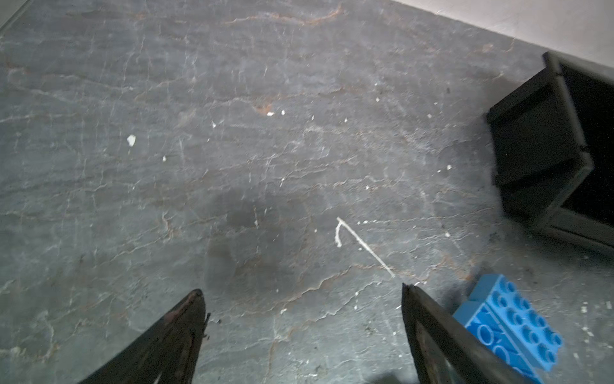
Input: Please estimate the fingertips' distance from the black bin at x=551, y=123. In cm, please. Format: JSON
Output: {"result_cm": 29.7}
